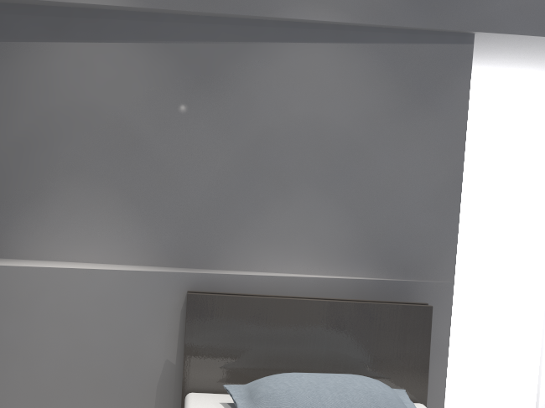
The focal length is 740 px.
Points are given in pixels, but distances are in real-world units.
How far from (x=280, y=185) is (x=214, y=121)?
402 millimetres

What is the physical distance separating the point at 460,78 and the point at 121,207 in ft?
5.23

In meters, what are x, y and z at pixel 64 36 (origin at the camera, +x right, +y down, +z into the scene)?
(-0.89, -0.72, 3.17)

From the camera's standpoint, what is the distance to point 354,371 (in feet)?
10.2

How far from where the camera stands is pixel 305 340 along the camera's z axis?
10.2ft

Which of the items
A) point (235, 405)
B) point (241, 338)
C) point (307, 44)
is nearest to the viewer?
point (235, 405)

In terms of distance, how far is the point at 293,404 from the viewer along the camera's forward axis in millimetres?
2592

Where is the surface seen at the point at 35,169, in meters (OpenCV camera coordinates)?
(-1.03, -0.15, 3.17)

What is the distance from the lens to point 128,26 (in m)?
3.19

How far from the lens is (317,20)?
10.6 ft

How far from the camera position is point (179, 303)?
3.12 meters

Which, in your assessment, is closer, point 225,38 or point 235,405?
point 235,405

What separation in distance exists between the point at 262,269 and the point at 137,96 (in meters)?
0.93

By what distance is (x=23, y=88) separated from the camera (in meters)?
3.16

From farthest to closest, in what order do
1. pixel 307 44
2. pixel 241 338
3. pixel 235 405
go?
pixel 307 44 → pixel 241 338 → pixel 235 405

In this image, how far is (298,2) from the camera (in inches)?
126

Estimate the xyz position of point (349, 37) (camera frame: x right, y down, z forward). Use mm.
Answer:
(331, -724, 3298)

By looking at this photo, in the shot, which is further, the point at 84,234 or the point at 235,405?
the point at 84,234

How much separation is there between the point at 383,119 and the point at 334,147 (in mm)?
249

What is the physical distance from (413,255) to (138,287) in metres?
1.23

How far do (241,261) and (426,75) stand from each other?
3.77ft

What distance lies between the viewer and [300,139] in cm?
329

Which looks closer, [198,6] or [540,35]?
[198,6]
